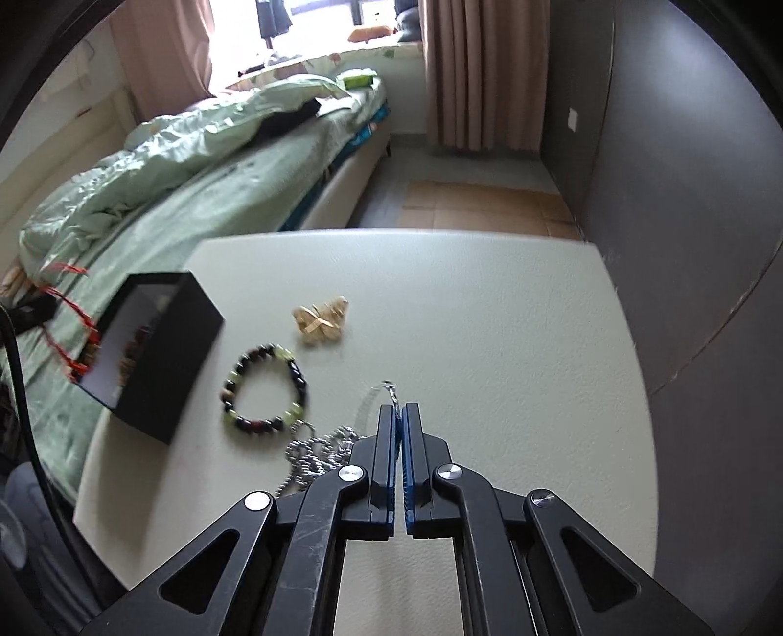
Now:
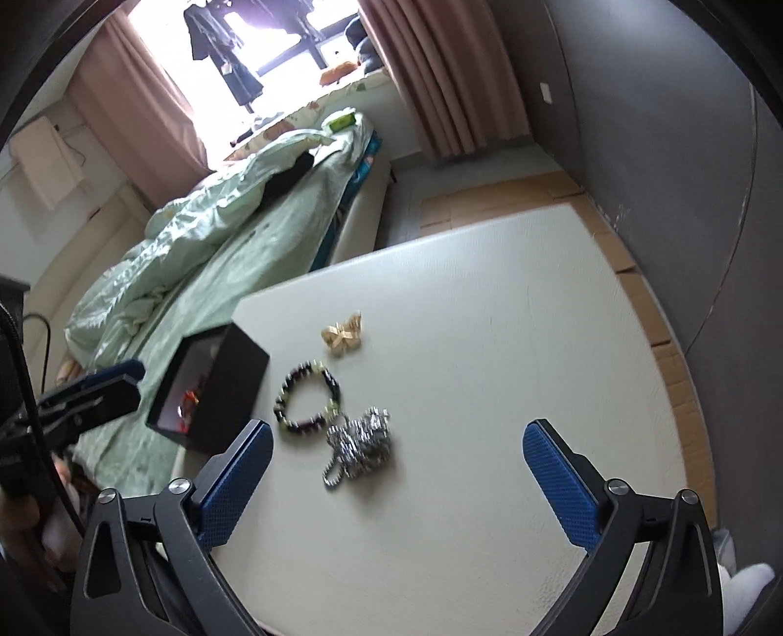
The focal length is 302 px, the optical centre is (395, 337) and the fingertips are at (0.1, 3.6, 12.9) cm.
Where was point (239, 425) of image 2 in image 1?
[177, 399]
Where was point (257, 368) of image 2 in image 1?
[207, 332]
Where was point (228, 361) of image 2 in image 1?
[176, 320]
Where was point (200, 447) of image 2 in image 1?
[127, 418]
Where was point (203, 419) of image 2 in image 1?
[136, 385]
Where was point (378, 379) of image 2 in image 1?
[357, 389]
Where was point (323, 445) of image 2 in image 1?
[279, 456]
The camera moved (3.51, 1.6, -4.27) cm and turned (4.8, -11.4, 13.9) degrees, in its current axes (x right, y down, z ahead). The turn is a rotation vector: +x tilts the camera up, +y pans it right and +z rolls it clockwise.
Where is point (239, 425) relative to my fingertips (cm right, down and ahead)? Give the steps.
In image 1: (177, 399)
Lens distortion: too large to triangulate
Depth ≈ 23.6 cm
Right of the camera ≈ -14.0 cm
Down from the camera ≈ 7.9 cm
From the fingertips = (right, down, depth) - fingertips = (-14.0, 7.9, 23.6) - (0.1, 3.6, 12.9) = (-14.1, 4.3, 10.7) cm
Between the fingers? no
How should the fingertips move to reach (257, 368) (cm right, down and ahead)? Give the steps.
In image 1: (207, 332)
Lens distortion: too large to triangulate
Depth ≈ 26.9 cm
Right of the camera ≈ -13.4 cm
Down from the camera ≈ 3.0 cm
From the fingertips = (right, down, depth) - fingertips = (-13.4, 3.0, 26.9) - (0.1, 3.6, 12.9) = (-13.5, -0.6, 14.0) cm
Between the fingers? no
